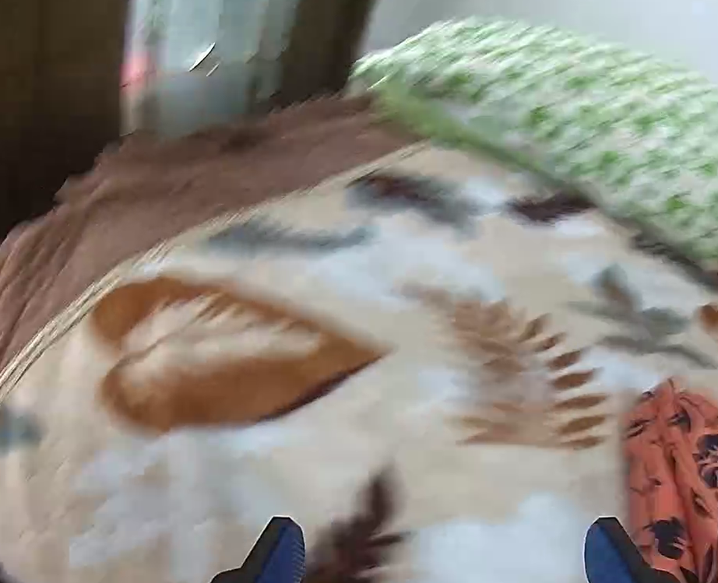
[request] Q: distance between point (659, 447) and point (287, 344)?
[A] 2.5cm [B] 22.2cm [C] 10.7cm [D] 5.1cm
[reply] [B]
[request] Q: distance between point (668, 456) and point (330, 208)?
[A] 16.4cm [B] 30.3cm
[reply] [B]
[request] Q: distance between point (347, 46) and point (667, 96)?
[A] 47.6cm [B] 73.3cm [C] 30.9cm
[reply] [B]
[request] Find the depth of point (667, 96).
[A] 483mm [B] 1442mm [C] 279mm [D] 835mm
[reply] [A]
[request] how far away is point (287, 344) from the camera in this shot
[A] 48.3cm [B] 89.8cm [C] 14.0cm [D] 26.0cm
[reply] [D]
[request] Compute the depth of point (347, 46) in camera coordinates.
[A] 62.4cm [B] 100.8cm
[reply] [B]
